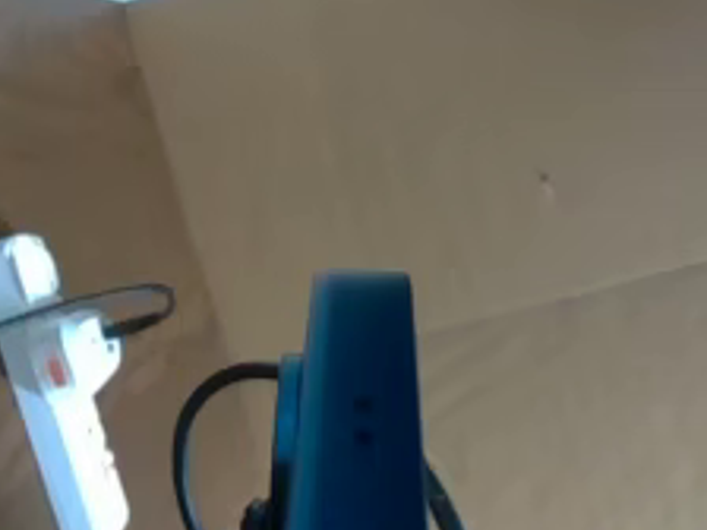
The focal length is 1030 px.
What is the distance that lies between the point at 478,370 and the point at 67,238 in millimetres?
431

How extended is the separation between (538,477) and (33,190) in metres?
0.561

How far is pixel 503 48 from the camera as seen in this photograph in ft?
3.146

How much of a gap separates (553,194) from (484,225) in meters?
0.072

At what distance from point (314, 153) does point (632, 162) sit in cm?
30.3

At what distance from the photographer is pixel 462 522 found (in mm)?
1035

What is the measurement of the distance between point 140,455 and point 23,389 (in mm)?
179

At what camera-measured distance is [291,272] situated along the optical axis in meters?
1.031

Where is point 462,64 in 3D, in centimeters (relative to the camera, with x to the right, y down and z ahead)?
(10.2, -19.0, 96.8)

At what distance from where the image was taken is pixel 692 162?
0.942m

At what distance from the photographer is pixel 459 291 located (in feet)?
3.291

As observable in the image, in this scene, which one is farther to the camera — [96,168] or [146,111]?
[146,111]

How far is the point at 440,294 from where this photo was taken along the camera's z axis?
3.303 ft

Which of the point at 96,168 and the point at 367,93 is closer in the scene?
the point at 96,168

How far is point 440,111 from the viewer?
979 mm

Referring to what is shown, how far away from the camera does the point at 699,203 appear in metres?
0.946

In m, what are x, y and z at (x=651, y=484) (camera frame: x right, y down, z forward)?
(0.286, 0.210, 0.997)

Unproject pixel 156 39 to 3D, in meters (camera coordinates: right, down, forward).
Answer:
(-0.199, -0.227, 1.022)

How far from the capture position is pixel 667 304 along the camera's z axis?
968 mm

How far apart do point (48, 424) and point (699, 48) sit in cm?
64.7
